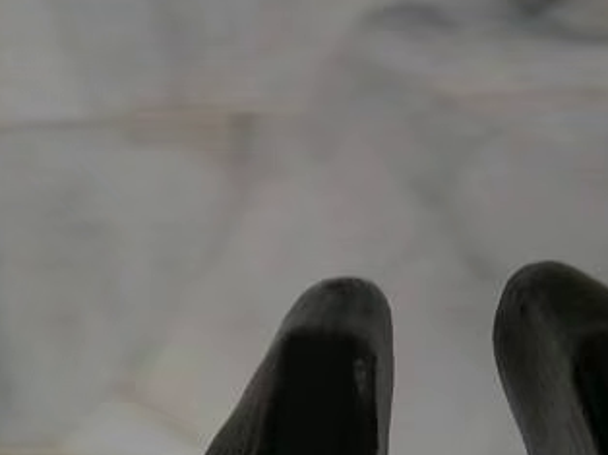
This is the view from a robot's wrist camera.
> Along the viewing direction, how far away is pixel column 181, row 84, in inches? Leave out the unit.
32.7
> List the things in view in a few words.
Two dark gripper fingers, pale floor
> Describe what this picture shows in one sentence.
Two dark, rounded gripper fingers reach in from the bottom edge over a blurry, pale grey floor with faint lines and marbling.
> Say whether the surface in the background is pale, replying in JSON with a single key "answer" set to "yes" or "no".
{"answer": "yes"}
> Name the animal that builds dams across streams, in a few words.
The beaver
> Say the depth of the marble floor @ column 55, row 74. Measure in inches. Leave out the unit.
33.9
